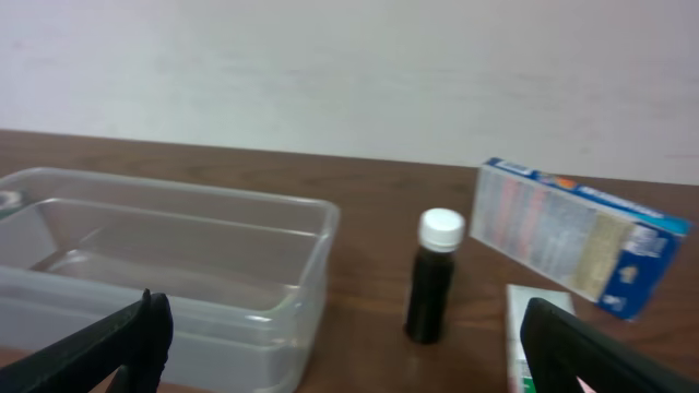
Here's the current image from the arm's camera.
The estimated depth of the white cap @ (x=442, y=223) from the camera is 25 cm.
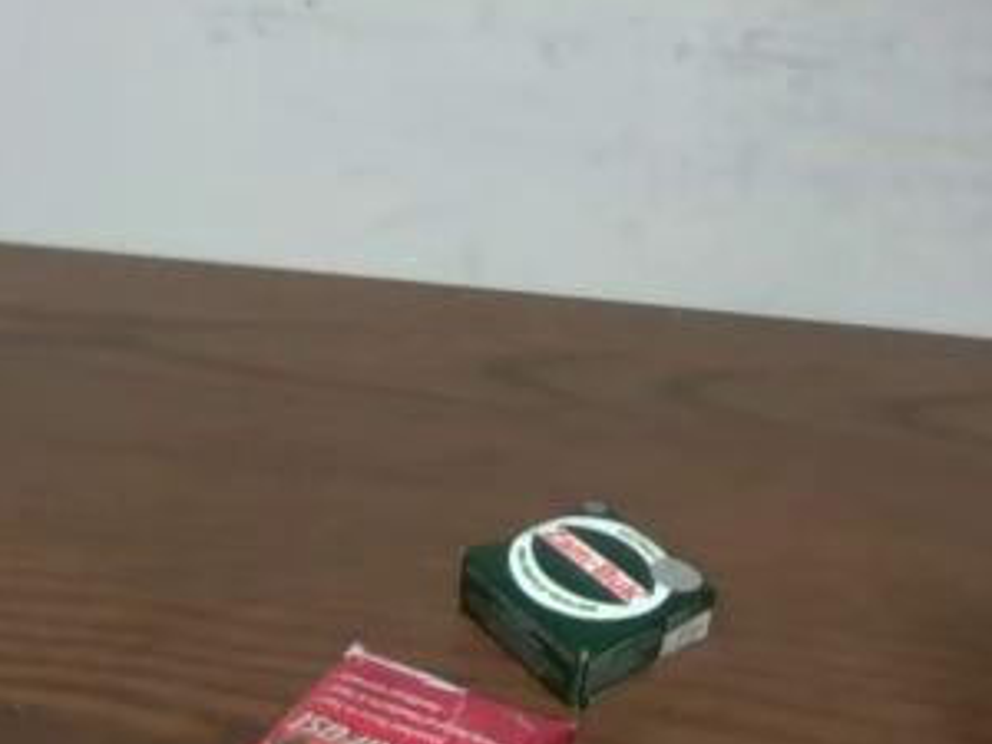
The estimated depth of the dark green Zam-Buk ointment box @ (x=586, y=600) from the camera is 35 cm.
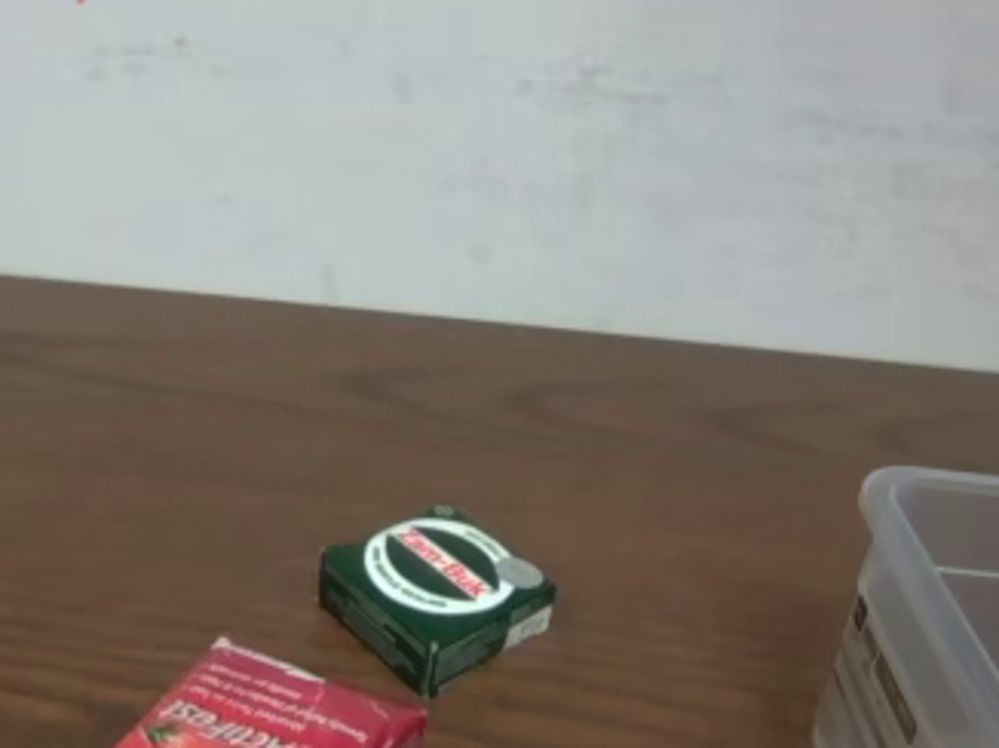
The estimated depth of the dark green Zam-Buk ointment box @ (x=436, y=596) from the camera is 35 cm.
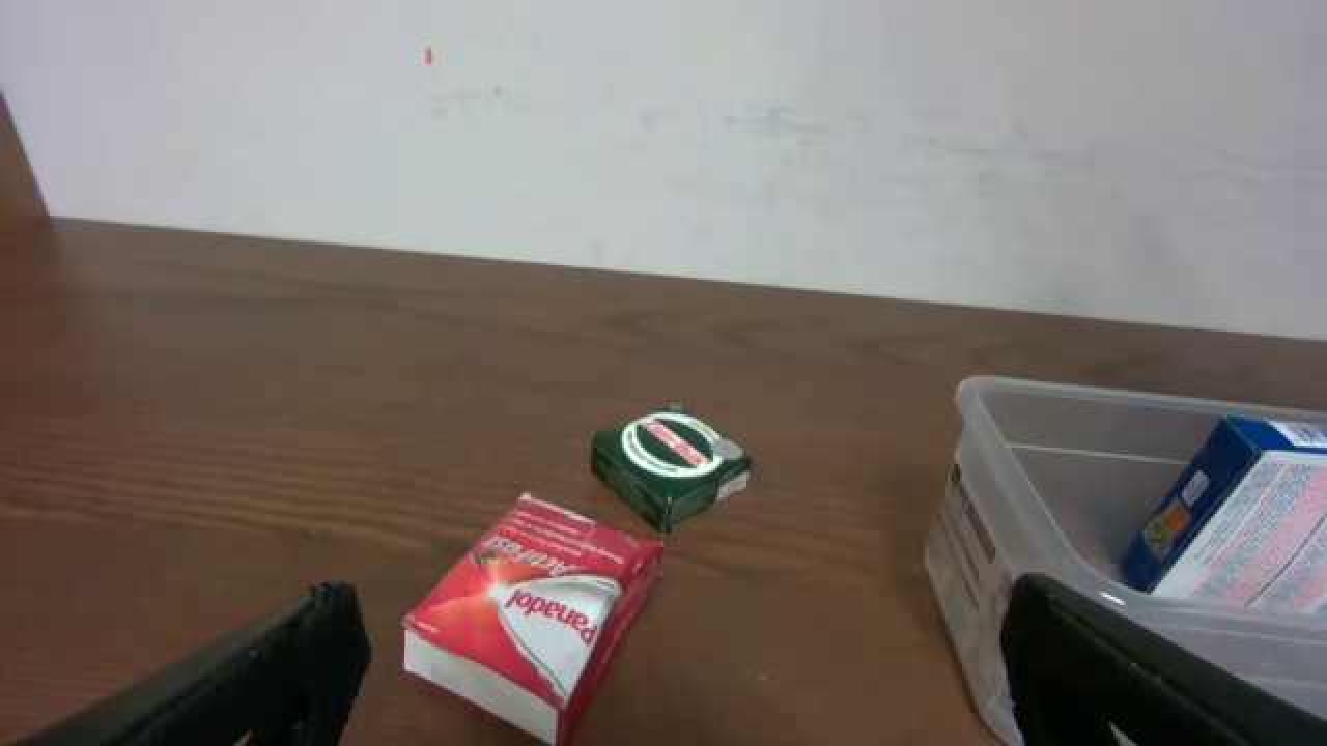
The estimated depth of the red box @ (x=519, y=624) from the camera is 25 cm.
